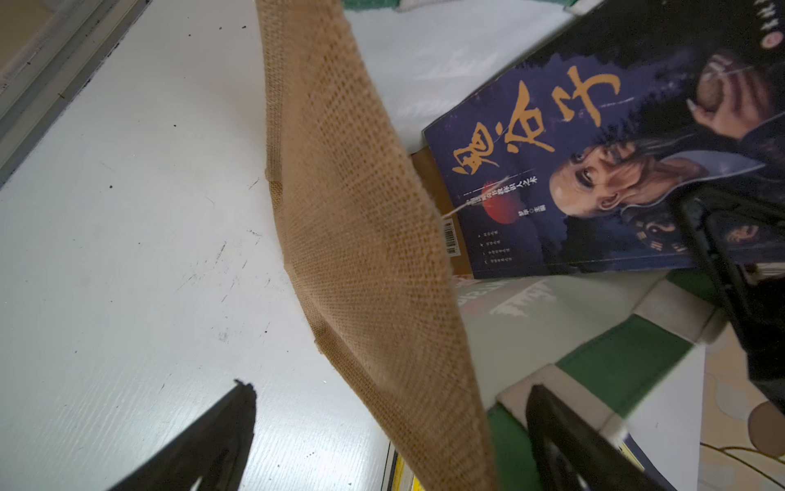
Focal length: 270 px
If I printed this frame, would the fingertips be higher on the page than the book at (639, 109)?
No.
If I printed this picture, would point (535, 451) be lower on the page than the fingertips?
Yes.
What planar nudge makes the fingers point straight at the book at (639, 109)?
Roughly 12.9 centimetres right and 8.2 centimetres up.
